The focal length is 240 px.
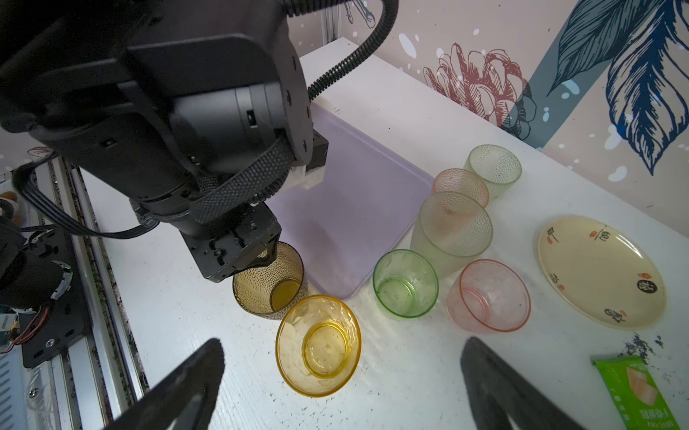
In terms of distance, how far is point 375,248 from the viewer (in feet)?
1.235

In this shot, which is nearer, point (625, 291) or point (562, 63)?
point (625, 291)

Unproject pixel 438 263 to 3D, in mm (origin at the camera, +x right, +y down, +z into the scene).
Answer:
(108, 57, 276)

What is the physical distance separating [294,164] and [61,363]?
433mm

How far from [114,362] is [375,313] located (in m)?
0.348

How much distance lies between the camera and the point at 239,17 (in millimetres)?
87

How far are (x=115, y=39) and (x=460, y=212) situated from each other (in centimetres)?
31.6

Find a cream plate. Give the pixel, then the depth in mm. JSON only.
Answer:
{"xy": [600, 271], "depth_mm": 347}

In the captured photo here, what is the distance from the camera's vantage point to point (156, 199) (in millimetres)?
141

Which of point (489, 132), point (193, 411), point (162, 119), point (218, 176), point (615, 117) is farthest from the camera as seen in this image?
point (489, 132)

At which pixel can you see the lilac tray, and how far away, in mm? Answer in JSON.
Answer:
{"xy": [354, 208], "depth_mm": 413}

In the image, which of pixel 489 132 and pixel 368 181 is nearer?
pixel 368 181

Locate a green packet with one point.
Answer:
[633,391]

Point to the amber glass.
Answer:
[318, 344]

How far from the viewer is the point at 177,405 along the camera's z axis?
6.9 centimetres

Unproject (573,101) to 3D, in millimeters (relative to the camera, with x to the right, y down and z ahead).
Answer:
(389, -174, 409)

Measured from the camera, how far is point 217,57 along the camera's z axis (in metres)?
0.087

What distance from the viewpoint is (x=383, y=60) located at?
0.661 metres

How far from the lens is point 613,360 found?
29.2 cm

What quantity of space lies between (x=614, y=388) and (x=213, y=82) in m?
0.466

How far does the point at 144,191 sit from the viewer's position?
0.436 feet
